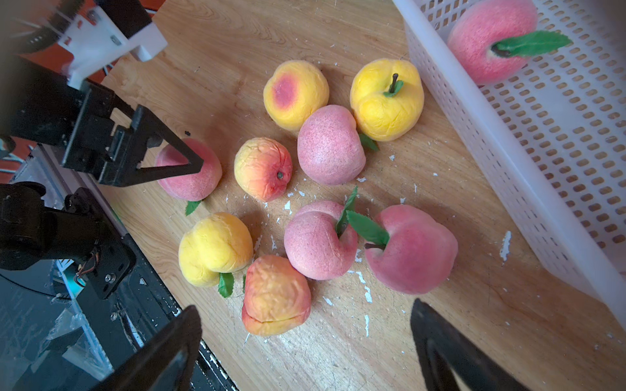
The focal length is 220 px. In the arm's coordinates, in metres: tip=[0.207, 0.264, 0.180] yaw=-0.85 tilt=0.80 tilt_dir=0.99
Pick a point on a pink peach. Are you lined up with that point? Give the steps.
Pink peach: pixel (320, 254)
Going straight down, the gripper lands at: (347, 285)
Error right in the image ≈ -0.015 m
Error up in the image ≈ 0.028 m
Image right, in the arm's axes = (cos(yaw), sin(yaw)) = (cos(-0.85), sin(-0.85)) = (0.660, -0.751)
Image up, in the arm's axes = (-sin(yaw), cos(yaw)) = (0.751, 0.660)
Move = error right × image right + error up × image up = -0.015 × (0.660, -0.751) + 0.028 × (0.751, 0.660) = (0.011, 0.030) m
Target = tip + move = (0.207, 0.264) + (0.011, 0.030) = (0.218, 0.294) m
Distance to move = √(0.011² + 0.030²) = 0.032 m
Lined up (within 0.02 m)? 0.032 ≥ 0.02, so no
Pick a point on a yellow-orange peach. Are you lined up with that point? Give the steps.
Yellow-orange peach: pixel (277, 297)
Going straight down, the gripper lands at: (347, 285)
Error right in the image ≈ -0.058 m
Error up in the image ≈ -0.007 m
Image right, in the arm's axes = (cos(yaw), sin(yaw)) = (cos(-0.85), sin(-0.85)) = (0.660, -0.751)
Image up, in the arm's axes = (-sin(yaw), cos(yaw)) = (0.751, 0.660)
Move = error right × image right + error up × image up = -0.058 × (0.660, -0.751) + (-0.007) × (0.751, 0.660) = (-0.044, 0.039) m
Target = tip + move = (0.207, 0.264) + (-0.044, 0.039) = (0.163, 0.303) m
Distance to move = √((-0.044)² + 0.039²) = 0.059 m
Lined up (within 0.02 m)? 0.059 ≥ 0.02, so no
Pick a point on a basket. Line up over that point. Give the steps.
Basket: pixel (540, 126)
Going straight down, the gripper lands at: (347, 285)
Error right in the image ≈ 0.210 m
Error up in the image ≈ 0.151 m
Image right, in the arm's axes = (cos(yaw), sin(yaw)) = (cos(-0.85), sin(-0.85)) = (0.660, -0.751)
Image up, in the arm's axes = (-sin(yaw), cos(yaw)) = (0.751, 0.660)
Move = error right × image right + error up × image up = 0.210 × (0.660, -0.751) + 0.151 × (0.751, 0.660) = (0.252, -0.058) m
Target = tip + move = (0.207, 0.264) + (0.252, -0.058) = (0.459, 0.206) m
Distance to move = √(0.252² + (-0.058)²) = 0.259 m
Already lined up (within 0.02 m)? 0.259 ≥ 0.02, so no
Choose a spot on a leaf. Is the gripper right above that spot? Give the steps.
Leaf: pixel (535, 44)
Going straight down, the gripper lands at: (347, 285)
Error right in the image ≈ 0.178 m
Error up in the image ≈ 0.191 m
Image right, in the arm's axes = (cos(yaw), sin(yaw)) = (cos(-0.85), sin(-0.85)) = (0.660, -0.751)
Image up, in the arm's axes = (-sin(yaw), cos(yaw)) = (0.751, 0.660)
Move = error right × image right + error up × image up = 0.178 × (0.660, -0.751) + 0.191 × (0.751, 0.660) = (0.261, -0.008) m
Target = tip + move = (0.207, 0.264) + (0.261, -0.008) = (0.468, 0.256) m
Distance to move = √(0.261² + (-0.008)²) = 0.261 m
Lined up (within 0.02 m)? 0.261 ≥ 0.02, so no
